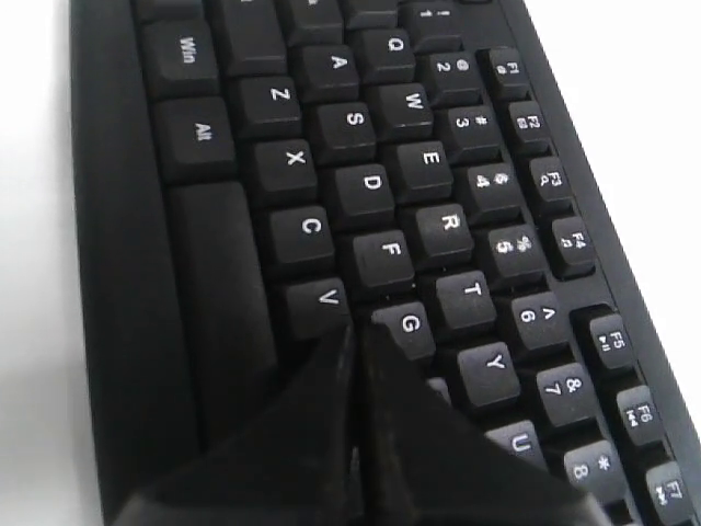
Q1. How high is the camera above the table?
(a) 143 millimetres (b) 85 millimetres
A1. a

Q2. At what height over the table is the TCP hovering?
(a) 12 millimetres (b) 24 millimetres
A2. b

